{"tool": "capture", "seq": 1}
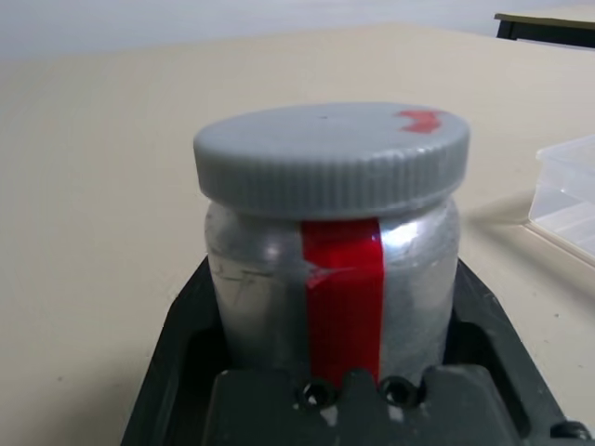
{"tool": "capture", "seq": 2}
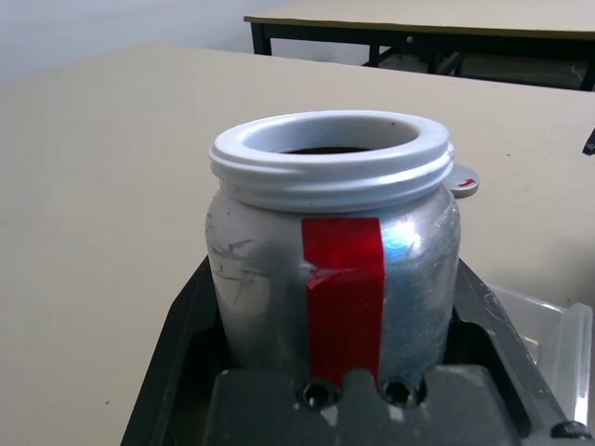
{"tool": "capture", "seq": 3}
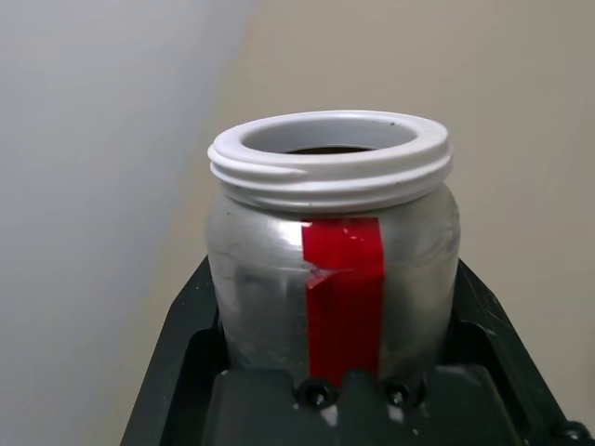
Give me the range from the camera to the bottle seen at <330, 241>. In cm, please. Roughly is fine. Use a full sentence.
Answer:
The depth of the bottle seen at <330, 241> is 7 centimeters.
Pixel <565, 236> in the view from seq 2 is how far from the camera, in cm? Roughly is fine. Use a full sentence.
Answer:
The estimated depth of pixel <565, 236> in the view from seq 2 from the camera is 30 centimeters.
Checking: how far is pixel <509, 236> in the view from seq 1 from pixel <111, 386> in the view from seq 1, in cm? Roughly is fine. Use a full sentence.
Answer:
Taking depth into account, pixel <509, 236> in the view from seq 1 and pixel <111, 386> in the view from seq 1 are 23 centimeters apart.
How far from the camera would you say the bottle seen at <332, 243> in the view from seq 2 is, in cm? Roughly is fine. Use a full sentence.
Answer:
The camera sees the bottle seen at <332, 243> in the view from seq 2 at a depth of 6 centimeters.
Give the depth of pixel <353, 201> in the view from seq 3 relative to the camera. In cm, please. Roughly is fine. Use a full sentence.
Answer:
The z-distance from the camera to pixel <353, 201> in the view from seq 3 is 6 centimeters.
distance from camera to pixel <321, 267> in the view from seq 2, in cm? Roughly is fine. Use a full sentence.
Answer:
Along the camera's viewing axis, pixel <321, 267> in the view from seq 2 is 6 centimeters out.
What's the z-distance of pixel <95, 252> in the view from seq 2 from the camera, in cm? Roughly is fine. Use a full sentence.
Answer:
Pixel <95, 252> in the view from seq 2 is at a depth of 30 centimeters.
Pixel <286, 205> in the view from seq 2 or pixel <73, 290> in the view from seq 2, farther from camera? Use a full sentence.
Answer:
Ranking pixel <286, 205> in the view from seq 2 and pixel <73, 290> in the view from seq 2 by depth, the farther comes out as pixel <73, 290> in the view from seq 2.
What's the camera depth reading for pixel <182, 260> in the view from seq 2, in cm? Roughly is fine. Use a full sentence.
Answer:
Along the camera's viewing axis, pixel <182, 260> in the view from seq 2 is 29 centimeters out.
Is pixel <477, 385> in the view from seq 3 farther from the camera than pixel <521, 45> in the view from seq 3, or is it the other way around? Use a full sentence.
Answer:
Of the two, pixel <477, 385> in the view from seq 3 and pixel <521, 45> in the view from seq 3, the farther is pixel <521, 45> in the view from seq 3.
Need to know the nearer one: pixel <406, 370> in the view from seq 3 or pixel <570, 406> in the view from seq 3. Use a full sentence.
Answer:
Between pixel <406, 370> in the view from seq 3 and pixel <570, 406> in the view from seq 3, the one that comes first in depth is pixel <406, 370> in the view from seq 3.
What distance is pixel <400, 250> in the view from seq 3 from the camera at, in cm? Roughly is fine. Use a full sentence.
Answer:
Measured from the camera, pixel <400, 250> in the view from seq 3 is 7 centimeters away.
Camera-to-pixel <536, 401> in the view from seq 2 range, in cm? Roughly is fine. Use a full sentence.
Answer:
The distance from the camera to pixel <536, 401> in the view from seq 2 is 6 centimeters.
